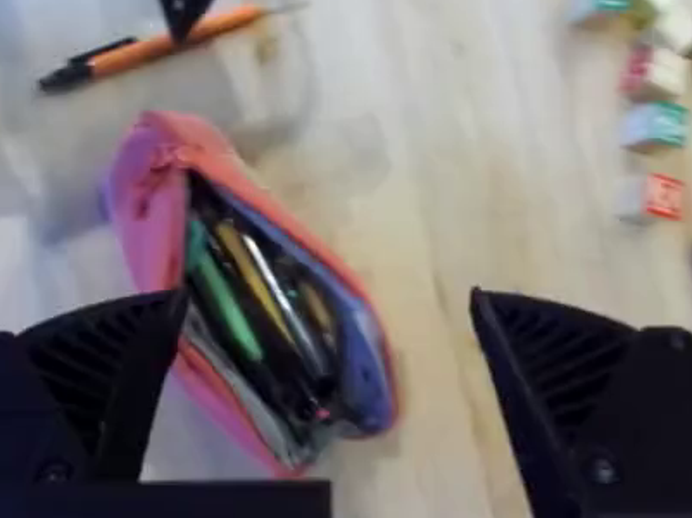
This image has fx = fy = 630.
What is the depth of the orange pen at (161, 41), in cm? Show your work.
True size ~ 14.8 cm
Endpoints: (39, 85), (261, 7)
Apparent size = sqrt((261 - 39)**2 + (85 - 7)**2) = 235 px
Distance = focal length * true size / apparent size = 630 * 14.8 / 235 = 39.7 cm
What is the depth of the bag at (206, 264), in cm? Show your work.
True size ~ 21.8 cm
Endpoints: (113, 165), (368, 436)
Apparent size = sqrt((368 - 113)**2 + (436 - 165)**2) = 372 px
Distance = focal length * true size / apparent size = 630 * 21.8 / 372 = 36.9 cm
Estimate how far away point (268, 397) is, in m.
0.37
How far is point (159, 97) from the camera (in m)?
0.40
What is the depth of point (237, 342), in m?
0.37
